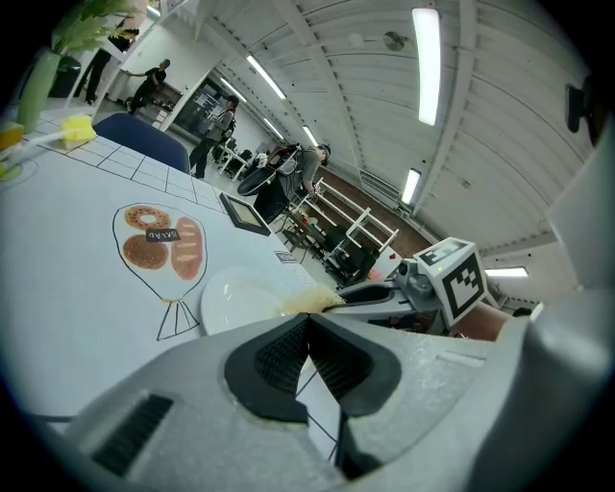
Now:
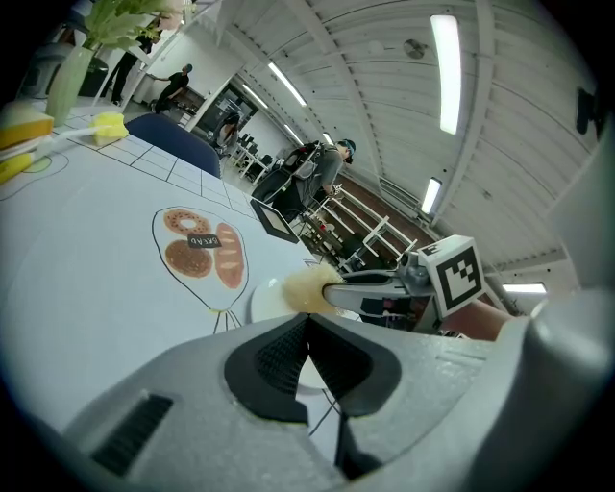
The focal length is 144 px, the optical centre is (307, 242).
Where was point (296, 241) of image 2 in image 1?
[268, 234]
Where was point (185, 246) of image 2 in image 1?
[143, 240]
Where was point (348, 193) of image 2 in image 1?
[329, 186]
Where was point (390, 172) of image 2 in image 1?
[370, 164]
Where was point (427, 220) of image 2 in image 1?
[407, 210]
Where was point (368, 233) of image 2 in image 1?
[351, 225]
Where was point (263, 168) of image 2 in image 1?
[243, 163]
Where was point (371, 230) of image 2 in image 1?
[353, 222]
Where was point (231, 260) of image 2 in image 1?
[188, 253]
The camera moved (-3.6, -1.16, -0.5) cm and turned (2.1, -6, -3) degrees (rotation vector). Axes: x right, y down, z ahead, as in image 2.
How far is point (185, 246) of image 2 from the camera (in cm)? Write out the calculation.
Same point in image 1: (143, 240)
Lens distortion: too large to triangulate
Depth by eye ~ 13.4 cm
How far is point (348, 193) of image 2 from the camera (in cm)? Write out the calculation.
Same point in image 1: (329, 186)
Lens distortion: small
Corrected for the turn = (329, 186) rotated by (-2.1, 6, 3) degrees = (347, 192)
Shift in x = 347 - 348 = -1 px, too small to triangulate
Depth by eye ~ 426.1 cm
